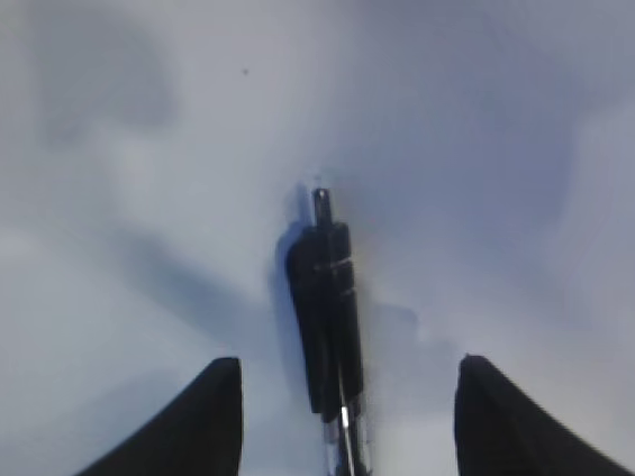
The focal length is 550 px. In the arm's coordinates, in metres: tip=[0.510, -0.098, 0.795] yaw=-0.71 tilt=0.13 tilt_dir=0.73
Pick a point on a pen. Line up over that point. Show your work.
Pen: at (320, 274)
Where the gripper would land: (348, 367)
Offset right in the picture: about -0.006 m
Offset up in the picture: about 0.024 m
Picture right, in the arm's axes = (cos(yaw), sin(yaw)) = (cos(-0.71), sin(-0.71)) = (0.758, -0.652)
Picture up, in the arm's axes = (-sin(yaw), cos(yaw)) = (0.652, 0.758)
Move = offset right * picture right + offset up * picture up = -0.006 * (0.758, -0.652) + 0.024 * (0.652, 0.758) = (0.011, 0.022) m
Goal = tip + move = (0.510, -0.098) + (0.011, 0.022) = (0.521, -0.076) m
Distance to move = sqrt(0.011^2 + 0.022^2) = 0.025 m
Lined up to begin with (within 0.02 m)? 0.025 >= 0.02, so no
